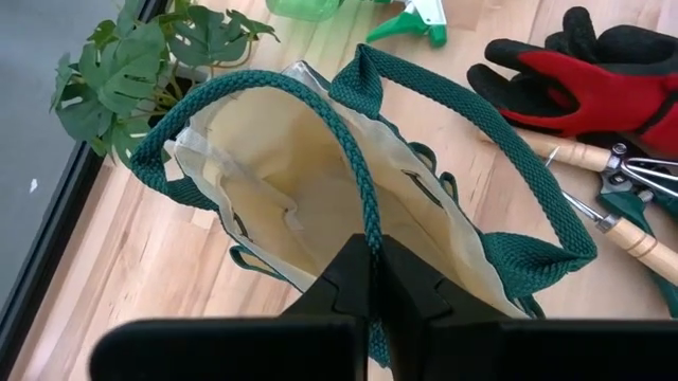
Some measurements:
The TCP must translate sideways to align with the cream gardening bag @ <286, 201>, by 0.03 metres to the left.
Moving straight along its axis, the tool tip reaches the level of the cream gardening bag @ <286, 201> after 0.04 metres.
